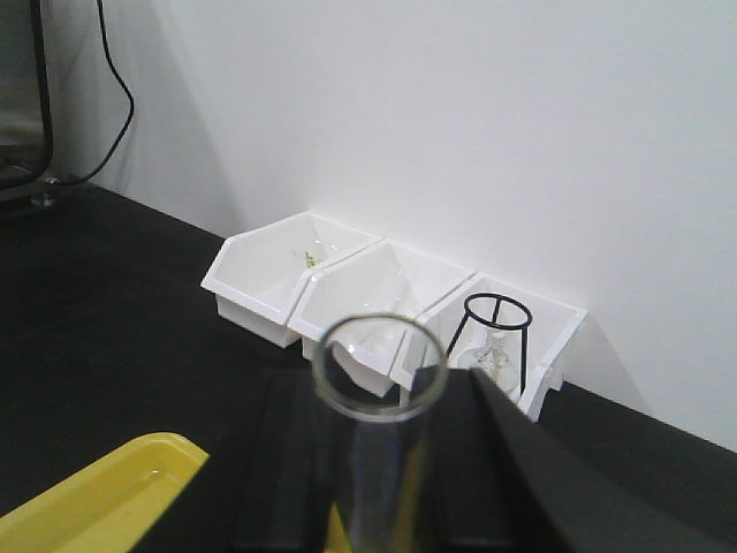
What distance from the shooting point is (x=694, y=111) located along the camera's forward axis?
2.098 ft

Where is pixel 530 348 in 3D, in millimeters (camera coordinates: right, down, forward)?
(217, 121, 759)

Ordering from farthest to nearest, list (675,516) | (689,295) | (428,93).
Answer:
(428,93), (689,295), (675,516)

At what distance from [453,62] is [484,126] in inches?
3.75

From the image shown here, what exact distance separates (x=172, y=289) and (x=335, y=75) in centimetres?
42.6

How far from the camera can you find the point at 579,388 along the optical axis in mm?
801

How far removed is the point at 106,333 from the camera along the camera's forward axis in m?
0.788

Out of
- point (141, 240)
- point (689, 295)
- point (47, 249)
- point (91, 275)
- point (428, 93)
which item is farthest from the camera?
point (141, 240)

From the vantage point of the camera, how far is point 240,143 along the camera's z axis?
3.378 feet

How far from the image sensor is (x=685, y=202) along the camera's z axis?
26.35 inches

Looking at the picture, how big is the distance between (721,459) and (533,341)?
0.257m

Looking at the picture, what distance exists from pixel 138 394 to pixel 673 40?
731 mm

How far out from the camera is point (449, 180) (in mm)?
825

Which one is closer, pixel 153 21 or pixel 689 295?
pixel 689 295

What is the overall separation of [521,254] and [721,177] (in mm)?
254

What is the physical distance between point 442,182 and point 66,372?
1.825 ft

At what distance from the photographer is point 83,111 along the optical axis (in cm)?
124.8

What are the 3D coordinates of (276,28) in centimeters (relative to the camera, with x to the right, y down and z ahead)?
(-14.4, -36.7, 91.4)

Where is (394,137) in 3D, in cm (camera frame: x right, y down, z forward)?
(4.0, -18.1, 85.4)

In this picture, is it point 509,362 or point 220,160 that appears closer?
point 509,362

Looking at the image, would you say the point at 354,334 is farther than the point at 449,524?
Yes

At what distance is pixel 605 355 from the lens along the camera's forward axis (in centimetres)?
77.5

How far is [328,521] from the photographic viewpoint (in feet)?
0.293
